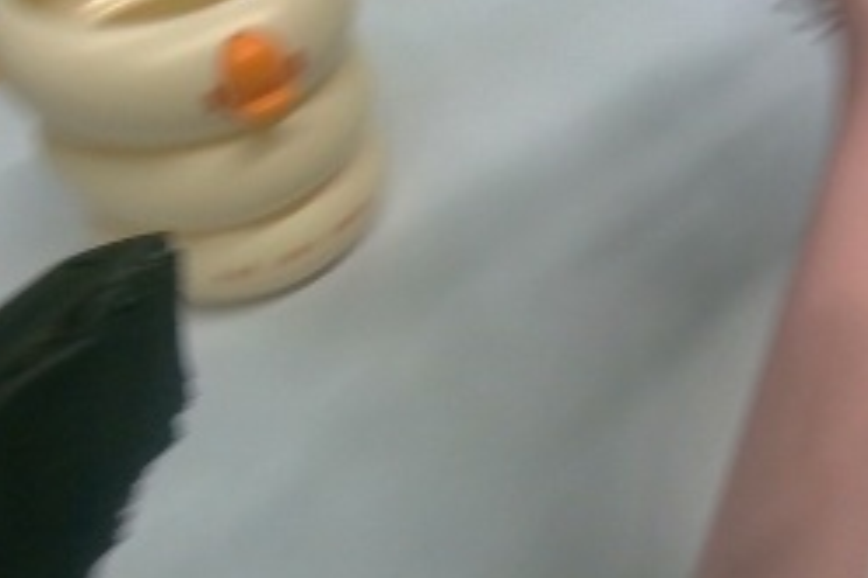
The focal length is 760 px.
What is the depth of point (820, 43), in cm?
33.3
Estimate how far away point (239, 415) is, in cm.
22.2
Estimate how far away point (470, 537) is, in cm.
19.4
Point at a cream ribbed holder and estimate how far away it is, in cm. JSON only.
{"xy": [176, 54], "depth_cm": 18.3}
